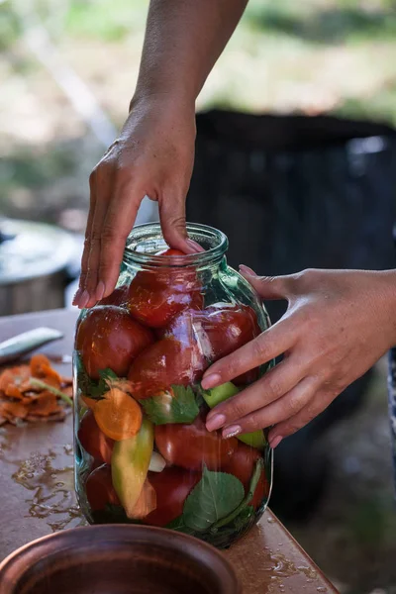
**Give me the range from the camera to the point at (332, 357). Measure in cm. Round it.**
107 cm.

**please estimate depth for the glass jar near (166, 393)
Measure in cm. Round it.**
103 cm.

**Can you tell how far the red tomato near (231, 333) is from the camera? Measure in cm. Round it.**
106 cm.

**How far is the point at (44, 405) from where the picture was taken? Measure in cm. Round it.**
129 cm.

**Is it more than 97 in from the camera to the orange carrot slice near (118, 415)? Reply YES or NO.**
NO.

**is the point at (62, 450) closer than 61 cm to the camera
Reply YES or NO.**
NO.

